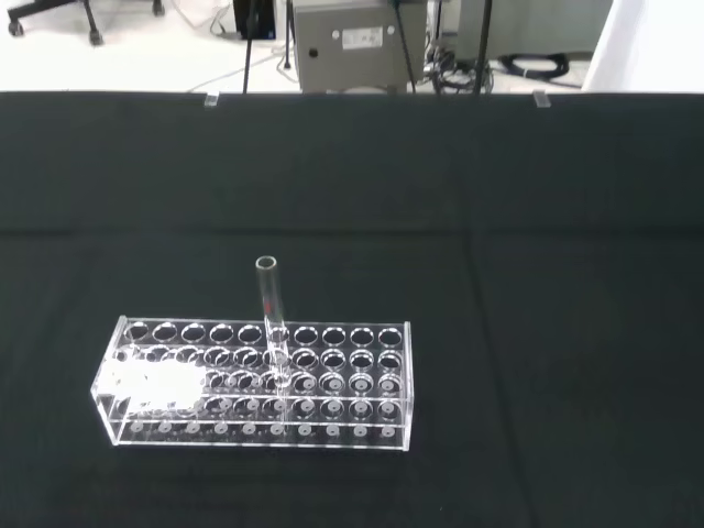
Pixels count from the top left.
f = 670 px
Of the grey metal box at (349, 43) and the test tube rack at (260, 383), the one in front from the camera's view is the test tube rack.
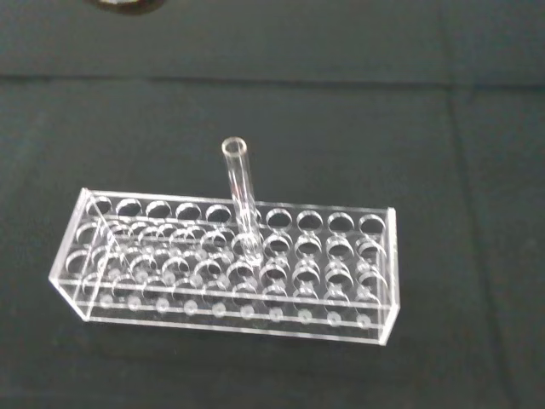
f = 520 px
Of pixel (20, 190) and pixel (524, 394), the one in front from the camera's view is pixel (524, 394).
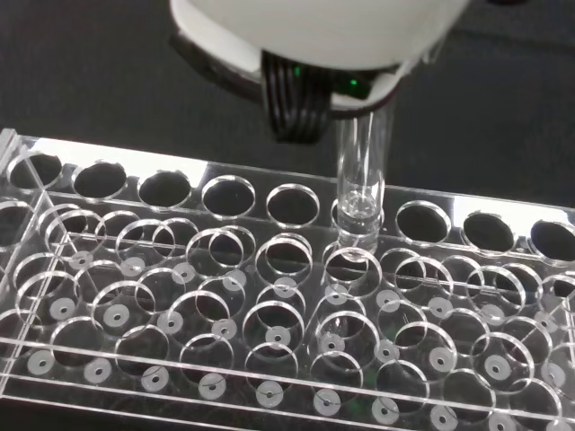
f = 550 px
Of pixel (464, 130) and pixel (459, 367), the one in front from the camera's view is pixel (459, 367).
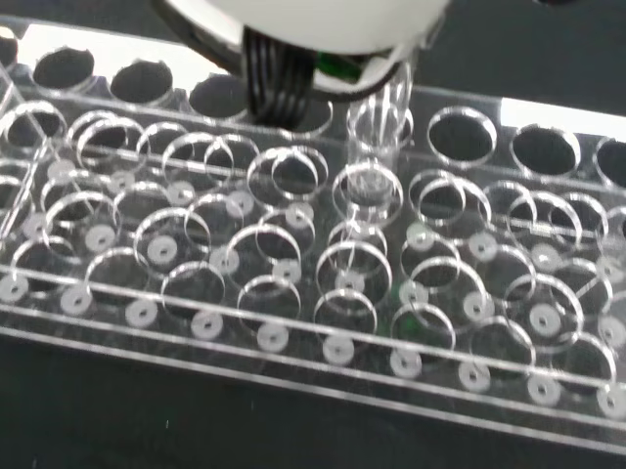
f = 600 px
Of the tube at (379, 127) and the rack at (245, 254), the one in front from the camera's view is the tube.
